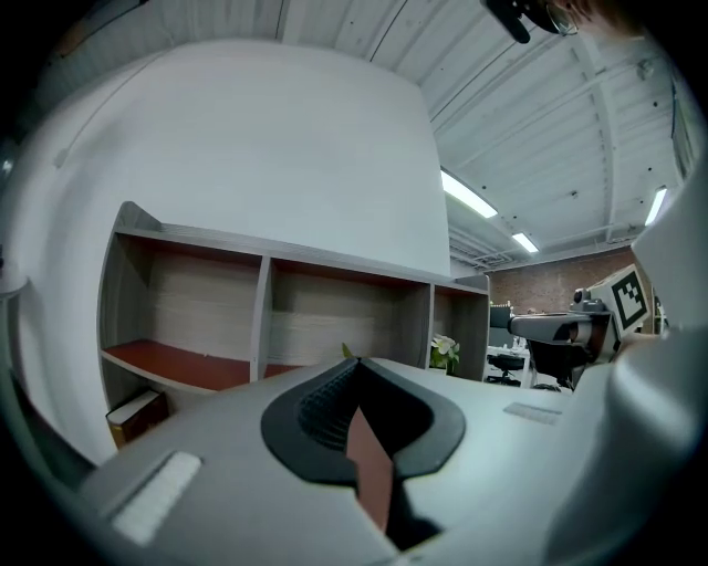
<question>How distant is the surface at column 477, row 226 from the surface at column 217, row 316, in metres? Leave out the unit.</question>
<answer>3.799</answer>
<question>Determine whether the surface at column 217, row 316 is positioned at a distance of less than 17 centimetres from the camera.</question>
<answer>no</answer>
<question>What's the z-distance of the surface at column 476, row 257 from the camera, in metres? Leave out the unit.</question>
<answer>3.955</answer>
